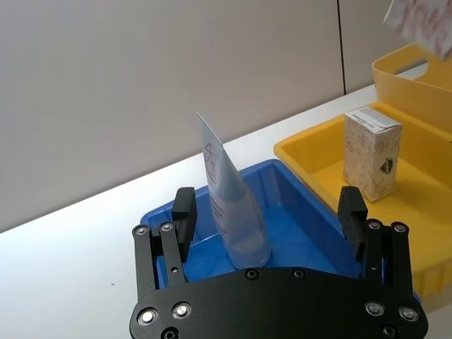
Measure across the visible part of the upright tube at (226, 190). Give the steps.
Physical size ≈ 3.2 cm
Edge pixels: (210, 198), (244, 183)
Apparent size = √((244 - 210)² + (198 - 183)²) = 37 px
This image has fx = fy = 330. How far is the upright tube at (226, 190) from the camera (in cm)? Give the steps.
Depth = focal length · physical size / apparent size = 330 · 3.2 / 37 = 28.5 cm
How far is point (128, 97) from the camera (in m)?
0.47
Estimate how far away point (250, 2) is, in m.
0.48
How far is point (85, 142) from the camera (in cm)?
47.1
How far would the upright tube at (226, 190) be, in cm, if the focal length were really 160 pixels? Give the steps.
Depth = focal length · physical size / apparent size = 160 · 3.2 / 37 = 13.8 cm
